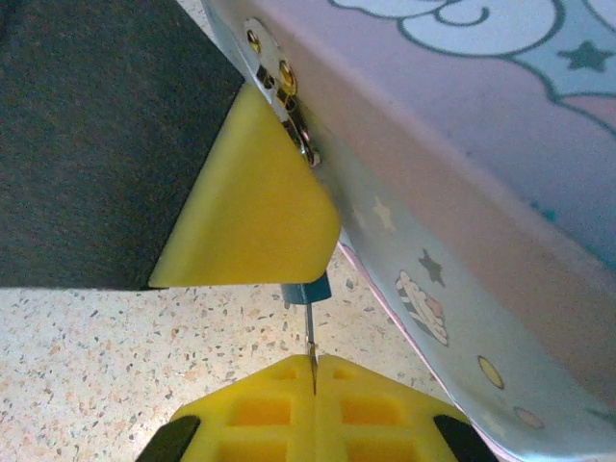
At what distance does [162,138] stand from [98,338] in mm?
153

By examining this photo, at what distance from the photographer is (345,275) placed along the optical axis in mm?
152

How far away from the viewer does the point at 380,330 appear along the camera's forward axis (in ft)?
0.460

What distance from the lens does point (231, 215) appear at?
6.1 cm

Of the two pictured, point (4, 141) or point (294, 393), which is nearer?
point (4, 141)

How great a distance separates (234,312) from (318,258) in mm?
90

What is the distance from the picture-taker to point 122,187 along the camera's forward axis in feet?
0.174

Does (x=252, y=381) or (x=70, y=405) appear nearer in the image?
(x=252, y=381)

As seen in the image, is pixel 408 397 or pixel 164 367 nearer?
pixel 408 397

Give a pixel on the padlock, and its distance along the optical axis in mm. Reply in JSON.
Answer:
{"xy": [306, 291], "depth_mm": 84}

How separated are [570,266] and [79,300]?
0.669 ft

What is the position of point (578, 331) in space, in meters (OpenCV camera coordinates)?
(0.029, 0.010, 0.040)

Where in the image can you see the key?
(310, 335)

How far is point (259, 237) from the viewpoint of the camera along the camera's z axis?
0.066 meters

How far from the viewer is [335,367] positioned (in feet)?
0.273

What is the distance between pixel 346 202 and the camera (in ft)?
0.282

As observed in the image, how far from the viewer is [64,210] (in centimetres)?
5.1

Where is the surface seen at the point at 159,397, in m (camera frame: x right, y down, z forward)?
(-0.061, 0.067, 0.153)

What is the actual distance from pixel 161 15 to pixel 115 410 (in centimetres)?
15.8
